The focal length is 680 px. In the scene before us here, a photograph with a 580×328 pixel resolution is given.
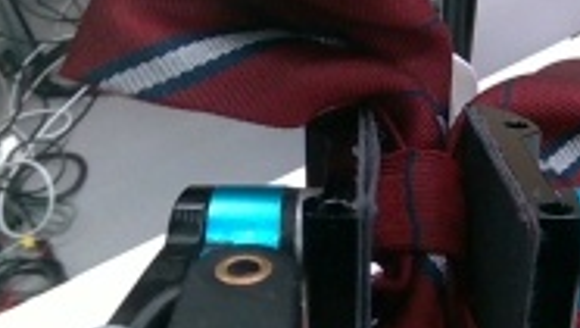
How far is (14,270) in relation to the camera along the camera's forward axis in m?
1.136

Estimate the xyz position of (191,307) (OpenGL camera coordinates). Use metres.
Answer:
(-0.009, -0.013, -0.066)

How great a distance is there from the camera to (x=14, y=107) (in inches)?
55.50

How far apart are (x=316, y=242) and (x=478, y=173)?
0.029 metres

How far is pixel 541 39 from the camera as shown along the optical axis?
1387 millimetres

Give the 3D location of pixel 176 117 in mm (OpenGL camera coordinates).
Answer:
(-225, 96, -1390)

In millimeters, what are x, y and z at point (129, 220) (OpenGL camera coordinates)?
(-277, -97, -1221)

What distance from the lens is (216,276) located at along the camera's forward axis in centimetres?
7.1

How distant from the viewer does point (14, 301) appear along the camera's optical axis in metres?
1.106

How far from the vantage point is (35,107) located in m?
1.426

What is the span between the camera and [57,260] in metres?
1.162

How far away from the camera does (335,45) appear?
3.83 inches

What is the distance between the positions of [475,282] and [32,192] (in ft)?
4.153

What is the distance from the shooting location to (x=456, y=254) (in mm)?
96
